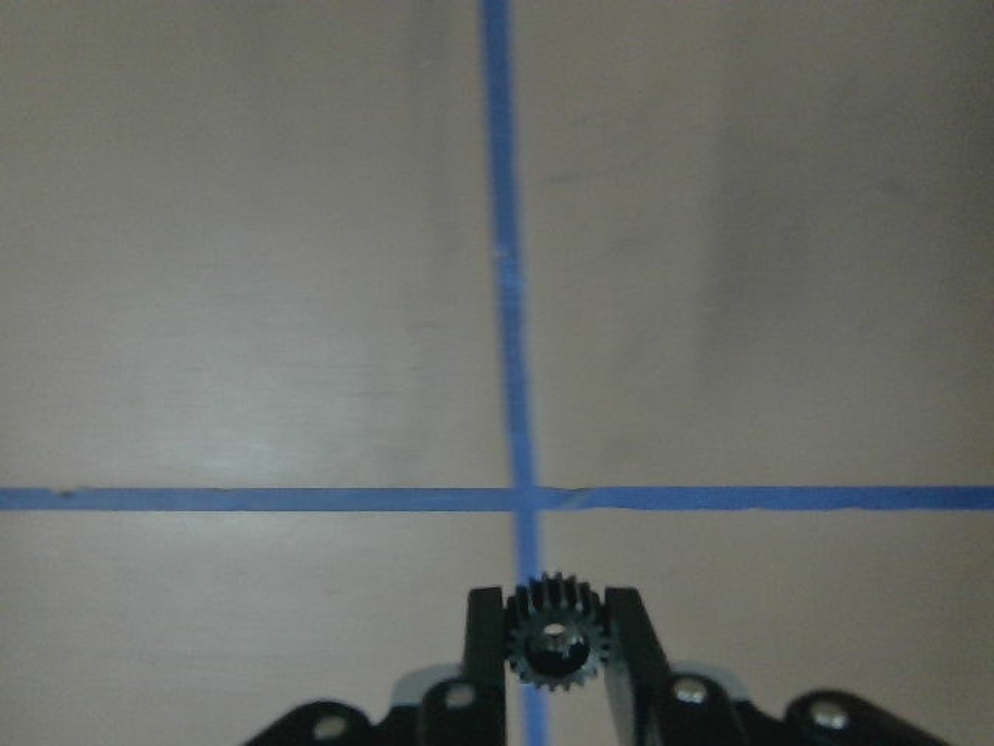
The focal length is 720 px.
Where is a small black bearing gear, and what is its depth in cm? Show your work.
Pixel: (553, 617)
Edge pixels: (553, 575), (560, 686)
Size in pixels = √((560 − 553)² + (686 − 575)²) = 111 px
Real size ≈ 2.1 cm
Depth = focal length × real size ÷ size in pixels = 720 × 2.1 ÷ 111 = 13.6 cm
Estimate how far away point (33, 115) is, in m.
0.24
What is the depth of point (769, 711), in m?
0.29
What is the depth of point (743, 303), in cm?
24.4
